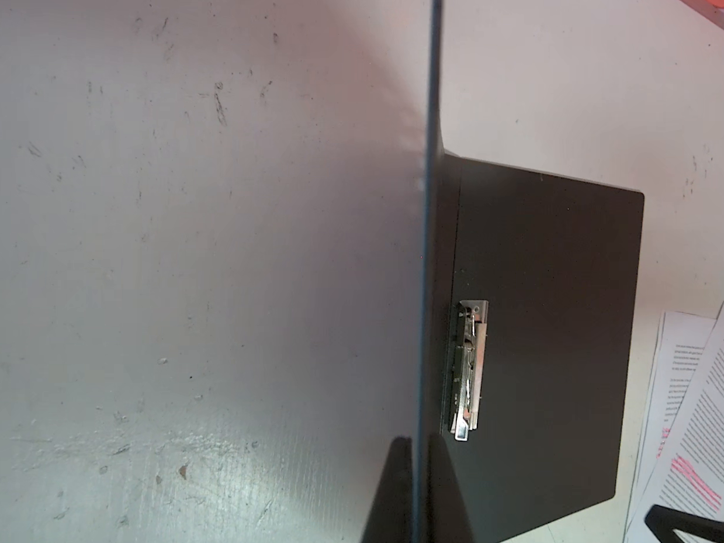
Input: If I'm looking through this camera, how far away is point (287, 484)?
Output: 27.3 centimetres
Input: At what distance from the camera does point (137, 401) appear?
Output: 23.6 centimetres
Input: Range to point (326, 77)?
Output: 24.8 centimetres
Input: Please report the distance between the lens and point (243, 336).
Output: 25.1 centimetres
